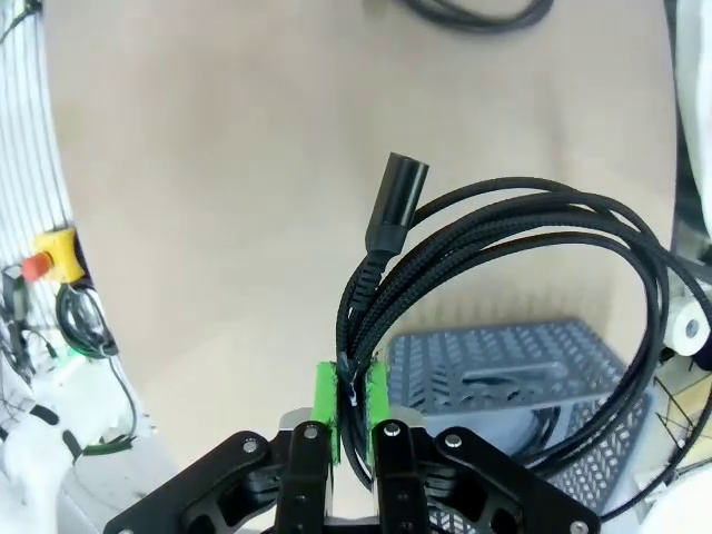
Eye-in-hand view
Input: At what distance from the camera does the coil at 490,228 appear?
1. 7 centimeters
2. 25 centimeters
3. 13 centimeters
Output: 3
Input: At what distance from the camera does the spot at 248,52 appear?
1. 28 centimeters
2. 52 centimeters
3. 97 centimeters
Output: 1
Input: At what distance from the camera does the spot at 696,335 appear?
1. 13 centimeters
2. 55 centimeters
3. 112 centimeters
4. 27 centimeters
Output: 3
Input: At what distance from the camera does the spot at 165,216 appear?
1. 22 centimeters
2. 34 centimeters
Output: 2
Input: At what distance from the camera does the spot at 557,201 appear?
1. 6 centimeters
2. 27 centimeters
3. 13 centimeters
Output: 3
Input: At what distance from the camera does the spot at 599,348 appear?
1. 29 centimeters
2. 57 centimeters
Output: 1
Input: is the camera less than 28 centimeters away from the spot at 67,332
1. Yes
2. No
Output: 2
